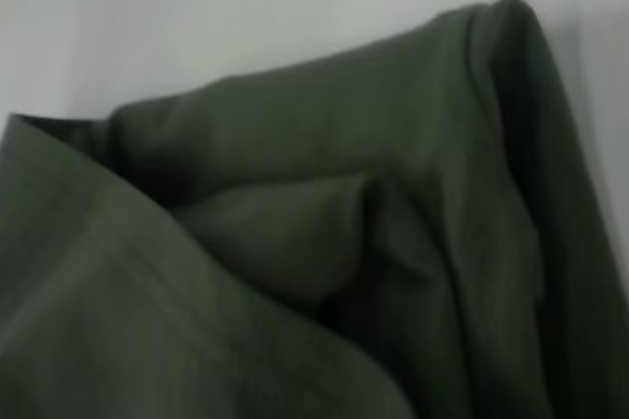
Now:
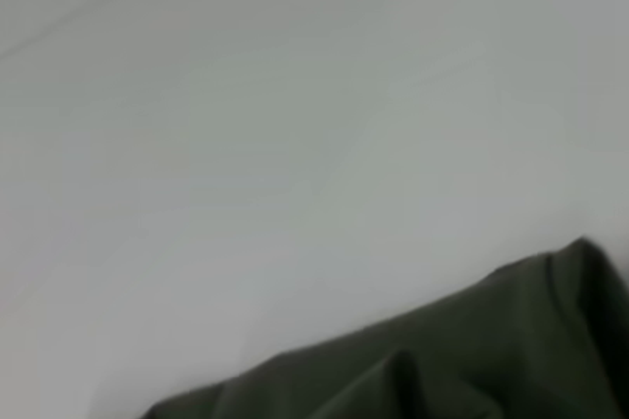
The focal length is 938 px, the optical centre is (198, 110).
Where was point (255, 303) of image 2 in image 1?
[190, 20]
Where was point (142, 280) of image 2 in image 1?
[94, 15]
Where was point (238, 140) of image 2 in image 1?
out of view
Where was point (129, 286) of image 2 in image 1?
[83, 22]
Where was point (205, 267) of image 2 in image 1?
out of view
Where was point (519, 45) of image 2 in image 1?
out of view
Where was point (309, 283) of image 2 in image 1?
out of view
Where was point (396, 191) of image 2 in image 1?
out of view
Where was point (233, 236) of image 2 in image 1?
out of view
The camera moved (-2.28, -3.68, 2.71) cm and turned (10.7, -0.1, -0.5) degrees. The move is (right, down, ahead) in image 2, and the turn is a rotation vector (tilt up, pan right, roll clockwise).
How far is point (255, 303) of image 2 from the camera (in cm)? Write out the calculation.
In image 1: (190, 20)
Lens distortion: small
With the camera's turn undone = (190, 20) rotated by (-10.7, 0.1, 0.5) degrees = (192, 196)
Disparity in y = 196 - 303 = -107 px
Pixels from centre = 196 - 110 = 86 px
Depth = (focal length · move down - pixels from centre · move ahead) / disparity = (938 · (-3.68) - 86 · 2.71) / (-107) = (-3451.84 - 233.06) / (-107) = -3684.9 / (-107) = 34.4 cm
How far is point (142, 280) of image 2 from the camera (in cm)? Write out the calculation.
In image 1: (94, 15)
Lens distortion: small
With the camera's turn undone = (94, 15) rotated by (-10.7, 0.1, 0.5) degrees = (96, 190)
Disparity in y = 190 - 280 = -90 px
Pixels from centre = 190 - 110 = 80 px
Depth = (focal length · move down - pixels from centre · move ahead) / disparity = (938 · (-3.68) - 80 · 2.71) / (-90) = (-3451.84 - 216.8) / (-90) = -3668.64 / (-90) = 40.8 cm
